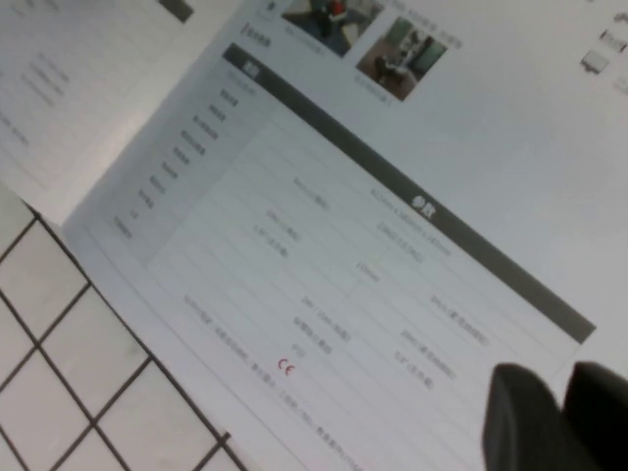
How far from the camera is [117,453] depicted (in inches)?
10.22

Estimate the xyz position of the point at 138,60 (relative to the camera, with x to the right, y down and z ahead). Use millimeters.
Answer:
(-77, -84, 267)

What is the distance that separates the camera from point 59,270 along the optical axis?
28.3 cm

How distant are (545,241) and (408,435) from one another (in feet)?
0.27

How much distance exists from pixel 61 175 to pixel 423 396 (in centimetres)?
18.5

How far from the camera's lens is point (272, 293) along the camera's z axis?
23.1 centimetres

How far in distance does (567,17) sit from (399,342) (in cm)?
13.4

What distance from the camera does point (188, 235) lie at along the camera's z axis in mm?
246

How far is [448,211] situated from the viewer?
217 mm

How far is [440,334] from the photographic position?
0.693ft

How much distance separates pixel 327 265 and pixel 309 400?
51mm

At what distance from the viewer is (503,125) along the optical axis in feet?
0.72

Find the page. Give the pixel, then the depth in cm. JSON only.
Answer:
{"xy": [344, 245], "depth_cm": 22.5}

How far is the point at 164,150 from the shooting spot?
0.842 feet

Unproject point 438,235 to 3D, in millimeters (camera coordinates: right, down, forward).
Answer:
(46, -4, 216)
